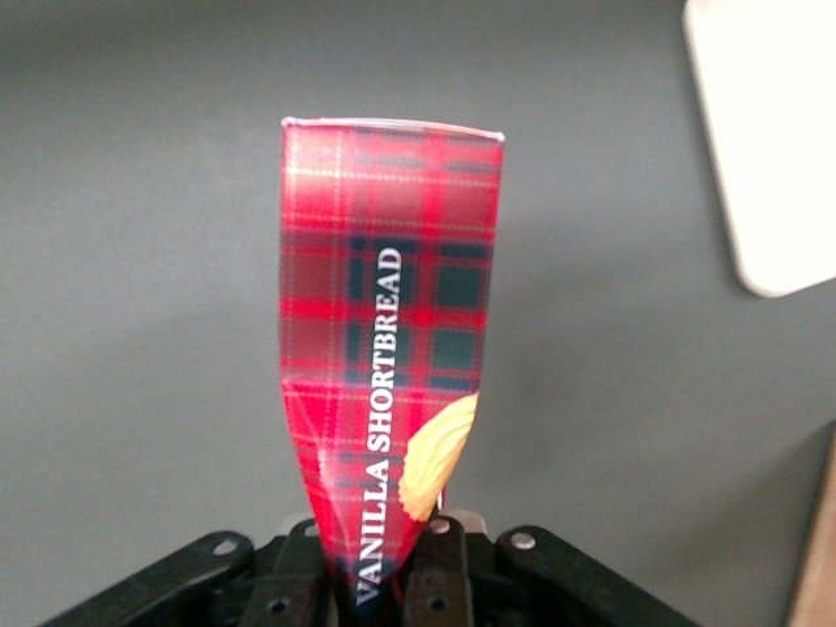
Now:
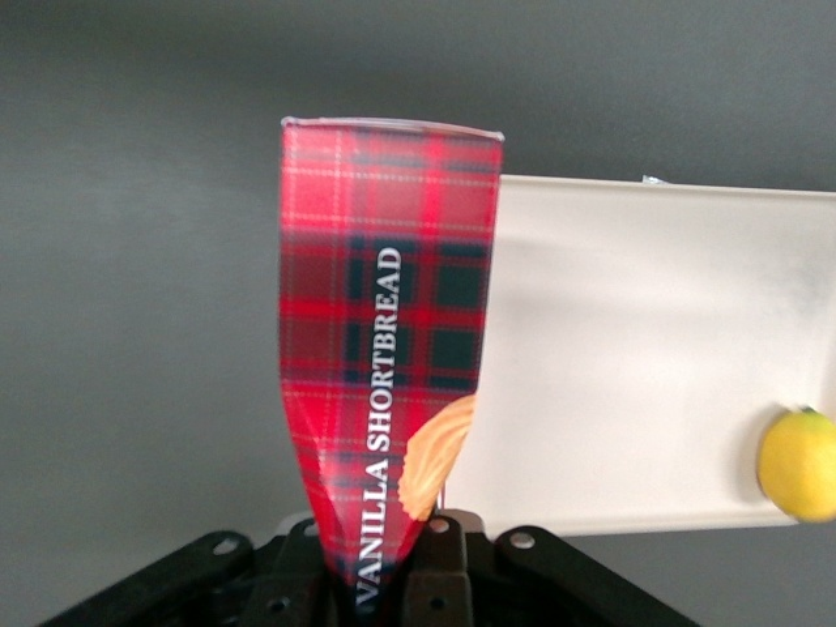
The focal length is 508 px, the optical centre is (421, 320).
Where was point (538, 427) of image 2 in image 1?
out of view
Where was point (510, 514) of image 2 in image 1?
out of view
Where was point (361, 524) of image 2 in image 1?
moved
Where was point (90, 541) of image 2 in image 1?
[532, 374]
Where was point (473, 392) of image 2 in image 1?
moved
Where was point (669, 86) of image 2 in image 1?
out of view
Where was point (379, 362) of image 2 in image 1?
moved
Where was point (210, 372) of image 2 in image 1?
[589, 201]
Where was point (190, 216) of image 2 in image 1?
[543, 73]
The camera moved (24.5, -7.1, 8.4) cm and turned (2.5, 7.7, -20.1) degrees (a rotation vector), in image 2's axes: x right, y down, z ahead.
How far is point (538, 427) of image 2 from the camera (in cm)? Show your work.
Match in image 1: out of view, so can't triangulate
Estimated depth: about 37.8 cm
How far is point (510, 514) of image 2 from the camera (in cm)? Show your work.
Match in image 1: out of view, so can't triangulate
Estimated depth: about 38.8 cm
